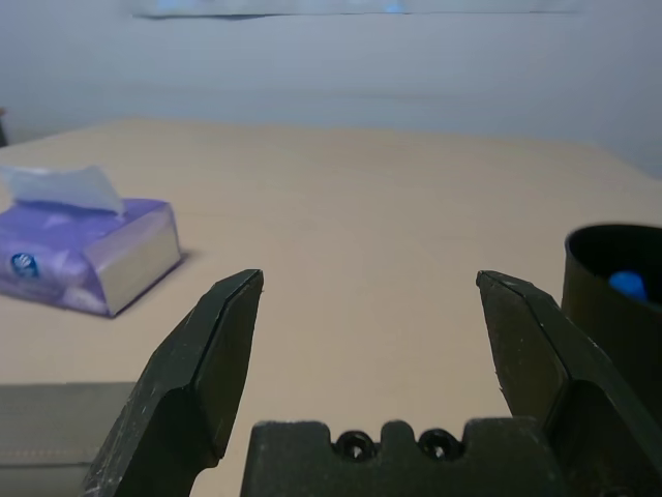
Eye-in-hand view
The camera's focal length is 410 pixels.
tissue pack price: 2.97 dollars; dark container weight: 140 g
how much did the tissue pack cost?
2.97 dollars
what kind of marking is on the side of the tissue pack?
there's a small round blue logo with a light design on it.
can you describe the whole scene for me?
a dark gripper with two open fingers is facing a mostly bare, tan tabletop. there's a purple pack of tissues on the left, a flat grey item below it, and a dark round container with something blue inside on the right. a pale wall runs behind the table.
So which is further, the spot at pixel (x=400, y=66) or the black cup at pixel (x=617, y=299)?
the spot at pixel (x=400, y=66)
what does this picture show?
it's a gripper's view of a light tan table with a tissue pack, a dark cup-like container and a flat grey object on it.
